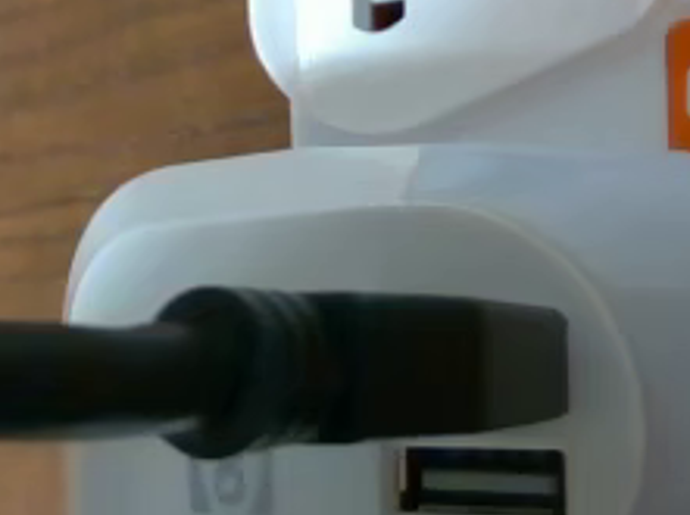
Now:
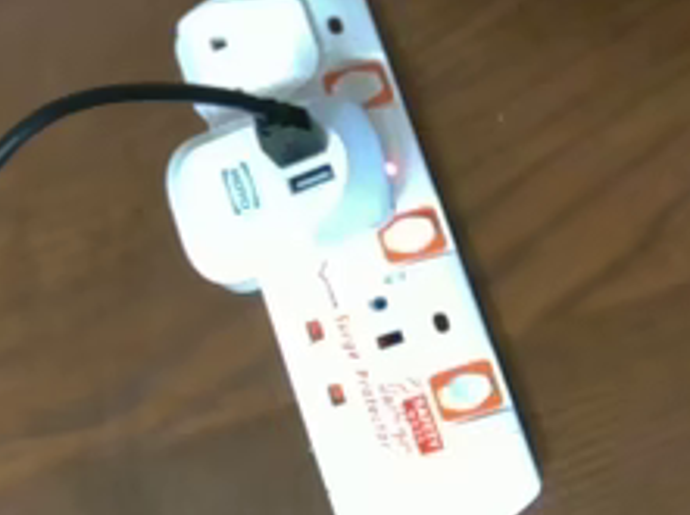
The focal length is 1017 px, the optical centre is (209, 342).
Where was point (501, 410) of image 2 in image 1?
out of view
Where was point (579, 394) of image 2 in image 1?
out of view
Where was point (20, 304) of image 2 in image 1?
out of view
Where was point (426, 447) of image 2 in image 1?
out of view
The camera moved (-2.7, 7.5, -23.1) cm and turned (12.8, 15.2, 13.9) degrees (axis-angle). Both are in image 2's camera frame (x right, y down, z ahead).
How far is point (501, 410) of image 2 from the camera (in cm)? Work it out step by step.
In image 1: out of view, so can't triangulate
Estimated depth ≈ 32.3 cm
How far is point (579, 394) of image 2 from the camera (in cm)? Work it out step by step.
In image 1: out of view, so can't triangulate
Estimated depth ≈ 33.9 cm
